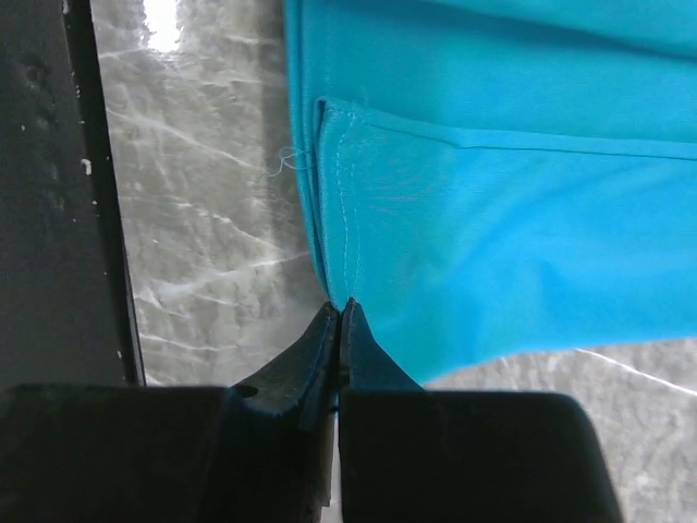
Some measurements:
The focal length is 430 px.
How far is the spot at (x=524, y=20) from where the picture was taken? ~16.6 cm
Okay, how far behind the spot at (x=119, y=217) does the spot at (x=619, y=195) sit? ~3.6 cm
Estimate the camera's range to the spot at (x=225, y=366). ~19.5 cm
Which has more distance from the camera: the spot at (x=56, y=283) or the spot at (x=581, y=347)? The spot at (x=581, y=347)
